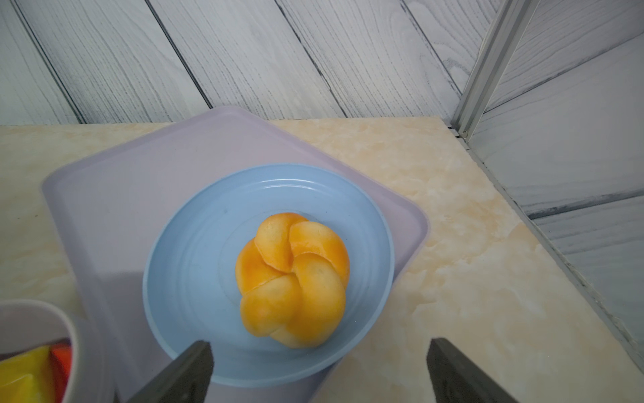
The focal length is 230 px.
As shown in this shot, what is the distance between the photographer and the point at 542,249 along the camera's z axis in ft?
0.736

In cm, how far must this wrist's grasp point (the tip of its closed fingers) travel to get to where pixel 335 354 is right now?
4.0

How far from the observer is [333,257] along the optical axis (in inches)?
6.48

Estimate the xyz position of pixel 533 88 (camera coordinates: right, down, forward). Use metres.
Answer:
(0.280, -0.153, 0.294)

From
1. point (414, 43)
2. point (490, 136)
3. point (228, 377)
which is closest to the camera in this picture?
point (228, 377)

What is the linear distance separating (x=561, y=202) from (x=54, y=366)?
443 mm

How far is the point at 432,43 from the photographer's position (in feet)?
1.018

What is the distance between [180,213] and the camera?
0.206m

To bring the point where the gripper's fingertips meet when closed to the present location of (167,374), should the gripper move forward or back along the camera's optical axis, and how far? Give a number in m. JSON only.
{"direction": "back", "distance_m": 0.026}

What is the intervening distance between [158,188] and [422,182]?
31.9cm

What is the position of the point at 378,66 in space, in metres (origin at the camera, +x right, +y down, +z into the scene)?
(0.088, -0.202, 0.331)

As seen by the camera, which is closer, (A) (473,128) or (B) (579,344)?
(B) (579,344)

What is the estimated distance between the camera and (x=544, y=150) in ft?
0.907

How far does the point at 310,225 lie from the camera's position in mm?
178

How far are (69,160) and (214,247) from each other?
269mm

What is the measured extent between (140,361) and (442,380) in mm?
185

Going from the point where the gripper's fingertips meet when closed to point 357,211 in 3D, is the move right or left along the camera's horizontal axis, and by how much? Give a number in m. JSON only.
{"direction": "right", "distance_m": 0.036}

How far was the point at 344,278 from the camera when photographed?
162mm

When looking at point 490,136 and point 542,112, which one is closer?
point 542,112

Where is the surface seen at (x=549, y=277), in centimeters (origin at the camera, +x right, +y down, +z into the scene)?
(20.9, 5.3, 20.3)

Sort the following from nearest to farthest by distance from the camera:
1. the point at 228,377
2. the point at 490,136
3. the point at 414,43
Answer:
the point at 228,377 < the point at 414,43 < the point at 490,136

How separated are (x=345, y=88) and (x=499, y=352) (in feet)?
1.133

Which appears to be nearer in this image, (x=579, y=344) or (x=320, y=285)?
(x=320, y=285)

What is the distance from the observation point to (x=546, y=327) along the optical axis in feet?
0.576

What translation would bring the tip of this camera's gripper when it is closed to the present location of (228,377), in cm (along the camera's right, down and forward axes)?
(-5.2, 3.5, 3.1)

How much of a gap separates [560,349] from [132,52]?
573mm

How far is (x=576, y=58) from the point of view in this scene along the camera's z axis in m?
0.252
